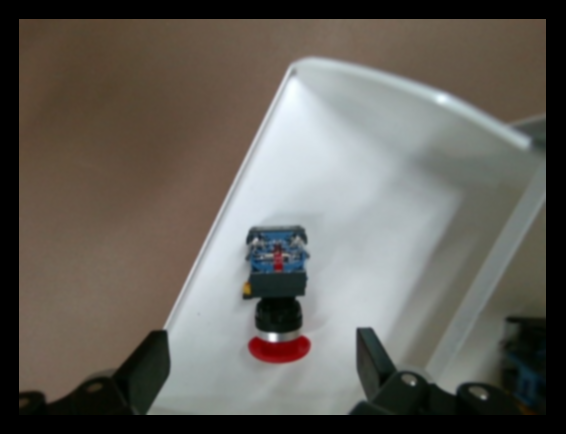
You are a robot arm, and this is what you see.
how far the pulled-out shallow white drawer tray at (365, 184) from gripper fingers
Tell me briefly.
Approximately 13.2 centimeters.

